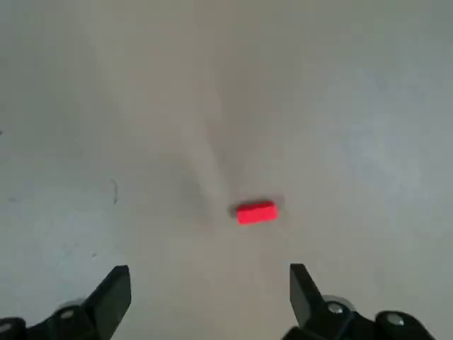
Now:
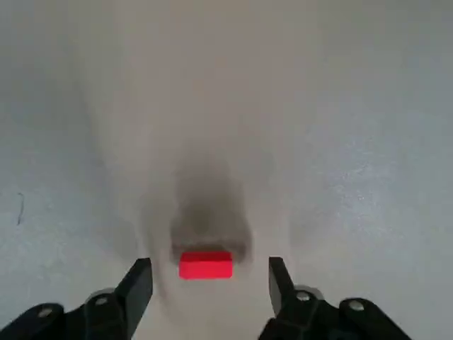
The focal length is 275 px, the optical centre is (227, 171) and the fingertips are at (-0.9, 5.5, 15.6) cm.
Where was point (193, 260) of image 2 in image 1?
[246, 210]
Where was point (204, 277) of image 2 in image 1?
[257, 220]
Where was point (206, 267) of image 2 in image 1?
[257, 213]
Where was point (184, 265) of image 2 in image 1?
[240, 214]
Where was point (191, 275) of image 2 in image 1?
[246, 221]
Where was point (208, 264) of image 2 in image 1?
[258, 211]
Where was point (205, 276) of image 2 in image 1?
[258, 220]
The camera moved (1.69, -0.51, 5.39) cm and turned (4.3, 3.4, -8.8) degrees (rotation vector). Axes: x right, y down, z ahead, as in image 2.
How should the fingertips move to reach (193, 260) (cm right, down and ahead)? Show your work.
Same point in image 1: (246, 210)
Lens distortion: small
With the camera's turn undone = (246, 210) rotated by (-4.3, -3.4, 8.8) degrees = (222, 232)
Disparity in x = 222 - 193 = 29 px
Pixels from centre = 222 - 227 = -5 px
Depth = (focal length * move right - pixels from centre * move ahead) / disparity = (275 * 1.69 - (-5) * 5.39) / 29 = (464.75 - (-26.95)) / 29 = 491.7 / 29 = 17.0 cm
Right of the camera = (x - centre x) * depth / focal length = (193 - 227) * 17.0 / 275 = -2.1 cm
Down from the camera = (y - centre y) * depth / focal length = (260 - 171) * 17.0 / 275 = 5.5 cm
Offset = (right, down, depth) - fingertips = (-2.1, 5.5, 17.0) - (-0.9, 5.5, 15.6) = (-1.2, 0.0, 1.4) cm
Between the fingers? maybe
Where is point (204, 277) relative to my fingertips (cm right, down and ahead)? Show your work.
Same point in image 1: (257, 220)
Lens distortion: small
With the camera's turn undone = (257, 220) rotated by (-4.3, -3.4, 8.8) degrees = (231, 244)
Disparity in y = 244 - 277 = -33 px
Pixels from centre = 244 - 171 = 73 px
Depth = (focal length * move down - pixels from centre * move ahead) / disparity = (275 * (-0.51) - 73 * 5.39) / (-33) = (-140.25 - 393.47) / (-33) = -533.72 / (-33) = 16.2 cm
Right of the camera = (x - centre x) * depth / focal length = (204 - 227) * 16.2 / 275 = -1.4 cm
Down from the camera = (y - centre y) * depth / focal length = (277 - 171) * 16.2 / 275 = 6.2 cm
Offset = (right, down, depth) - fingertips = (-1.4, 6.2, 16.2) - (-0.9, 5.5, 15.6) = (-0.5, 0.7, 0.6) cm
Between the fingers? maybe
